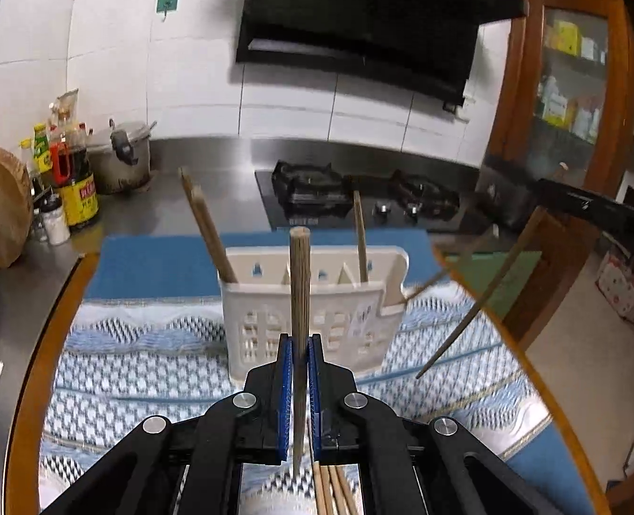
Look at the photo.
the spot at [225, 437] further from lens than the spot at [546, 288] no
what is distance of the spot at [199, 428] to the camera
Answer in m. I'd say 0.061 meters.
How much extra depth does the spot at [397, 112] have over the spot at [259, 252] in m? 0.750 meters farther.
what is distance of the spot at [481, 481] to the camera
Answer in m. Roughly 0.047 meters.
